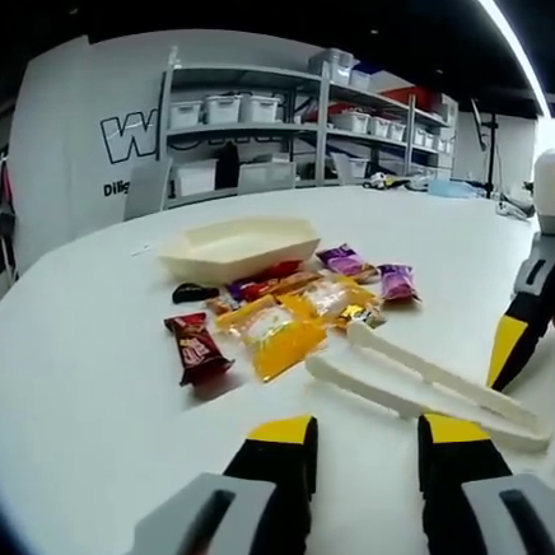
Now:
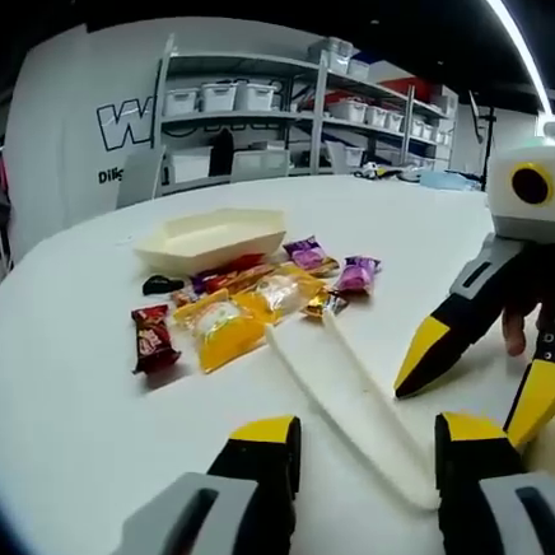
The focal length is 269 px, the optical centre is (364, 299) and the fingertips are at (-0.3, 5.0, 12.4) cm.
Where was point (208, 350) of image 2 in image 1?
[264, 357]
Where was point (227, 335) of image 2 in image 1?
[284, 341]
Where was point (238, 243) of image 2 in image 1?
[275, 250]
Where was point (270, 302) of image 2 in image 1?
[317, 307]
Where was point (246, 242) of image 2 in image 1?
[283, 249]
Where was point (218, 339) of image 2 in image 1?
[274, 345]
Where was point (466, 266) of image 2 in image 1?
[523, 265]
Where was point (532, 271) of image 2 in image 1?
out of view
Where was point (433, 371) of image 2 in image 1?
[516, 366]
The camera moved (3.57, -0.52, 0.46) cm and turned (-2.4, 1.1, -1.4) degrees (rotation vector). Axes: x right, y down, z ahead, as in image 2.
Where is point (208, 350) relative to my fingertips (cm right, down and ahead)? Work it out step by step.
Same point in image 1: (264, 357)
Lens distortion: too large to triangulate
Estimated depth ≈ 14.9 cm
Right of the camera ≈ -10.0 cm
Down from the camera ≈ 3.3 cm
Offset = (right, down, depth) - fingertips = (-10.0, 3.3, 14.9) - (-0.3, 5.0, 12.4) = (-9.7, -1.7, 2.5) cm
Would the fingertips close on that exact spot? no
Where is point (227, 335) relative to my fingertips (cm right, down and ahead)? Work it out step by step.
Same point in image 1: (284, 341)
Lens distortion: too large to triangulate
Estimated depth ≈ 15.8 cm
Right of the camera ≈ -8.9 cm
Down from the camera ≈ 2.4 cm
Offset = (right, down, depth) - fingertips = (-8.9, 2.4, 15.8) - (-0.3, 5.0, 12.4) = (-8.6, -2.6, 3.4) cm
Would the fingertips close on that exact spot? no
